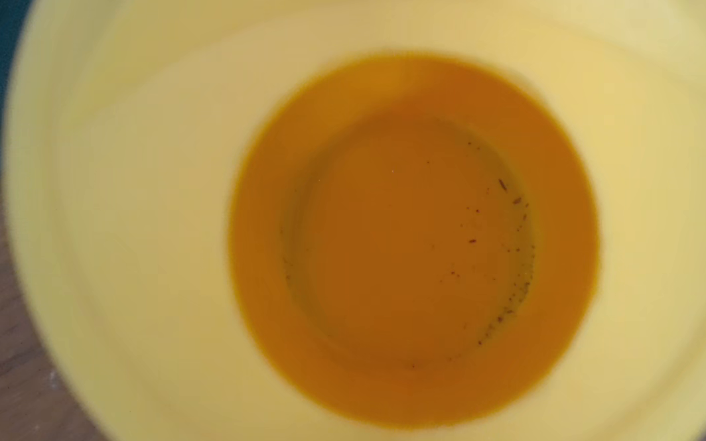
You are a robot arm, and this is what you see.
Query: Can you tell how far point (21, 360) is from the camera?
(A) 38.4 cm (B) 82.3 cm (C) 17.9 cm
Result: (C) 17.9 cm
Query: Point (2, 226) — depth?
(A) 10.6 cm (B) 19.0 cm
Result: (B) 19.0 cm
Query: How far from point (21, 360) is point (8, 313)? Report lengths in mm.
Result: 18 mm.
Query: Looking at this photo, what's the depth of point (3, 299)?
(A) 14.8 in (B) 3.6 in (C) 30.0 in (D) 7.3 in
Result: (D) 7.3 in
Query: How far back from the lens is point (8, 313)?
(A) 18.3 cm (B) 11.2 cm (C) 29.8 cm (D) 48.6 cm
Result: (A) 18.3 cm
